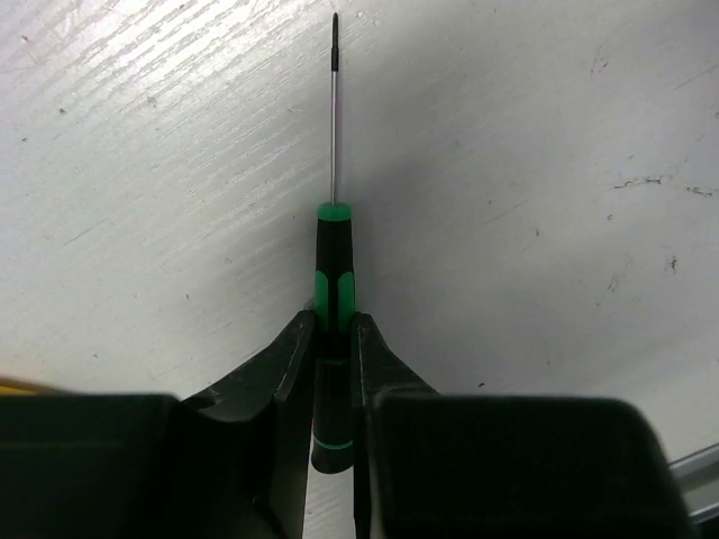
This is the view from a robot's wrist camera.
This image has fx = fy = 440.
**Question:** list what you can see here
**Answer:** a screwdriver, black gripper fingers, a scuffed pale surface, something yellow at the left edge

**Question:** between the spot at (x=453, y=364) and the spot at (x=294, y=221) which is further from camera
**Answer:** The spot at (x=453, y=364)

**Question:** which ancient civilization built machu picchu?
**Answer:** the inca built machu picchu in the 15th century.

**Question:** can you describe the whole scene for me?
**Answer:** a black and green precision screwdriver sits between two black gripper fingers, with its thin shaft pointing toward the top of the picture. below it is a pale grey surface with scuffs and dark specks. a bit of something yellow shows at the left edge, and there's a grey strip in the lower right corner.

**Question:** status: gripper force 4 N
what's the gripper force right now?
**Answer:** 4 N

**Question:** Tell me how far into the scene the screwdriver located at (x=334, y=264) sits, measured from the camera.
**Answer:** ~13.1 centimetres

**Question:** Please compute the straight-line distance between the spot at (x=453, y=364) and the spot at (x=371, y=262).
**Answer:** ~5.3 centimetres

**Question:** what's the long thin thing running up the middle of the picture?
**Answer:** it's a screwdriver with a black and green handle.

